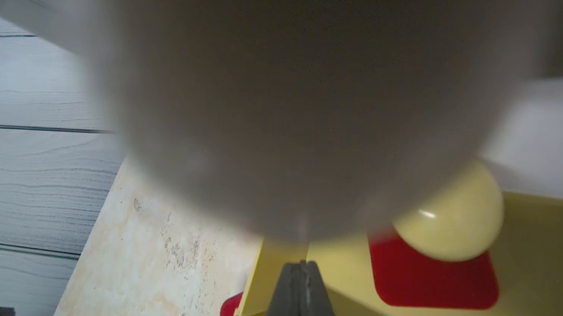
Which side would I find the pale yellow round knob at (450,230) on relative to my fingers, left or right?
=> Right.
